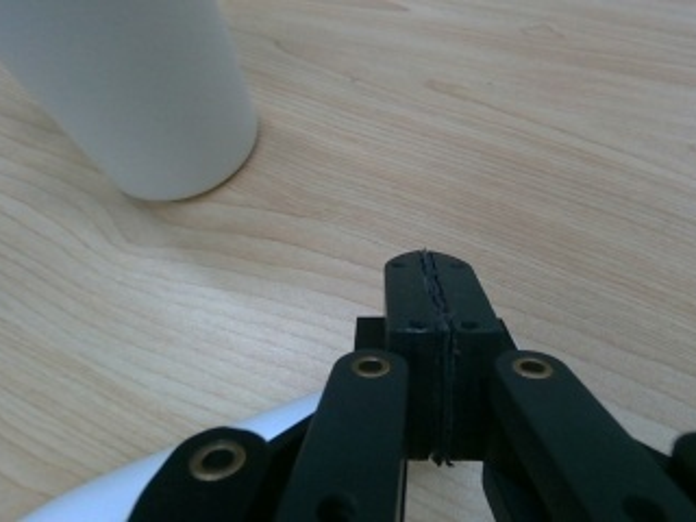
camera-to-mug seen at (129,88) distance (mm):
161
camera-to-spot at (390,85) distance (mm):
228
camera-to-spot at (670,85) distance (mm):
203
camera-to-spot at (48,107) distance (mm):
168
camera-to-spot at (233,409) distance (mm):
156
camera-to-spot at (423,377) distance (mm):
78
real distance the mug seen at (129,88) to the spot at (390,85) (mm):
118
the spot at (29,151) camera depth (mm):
241
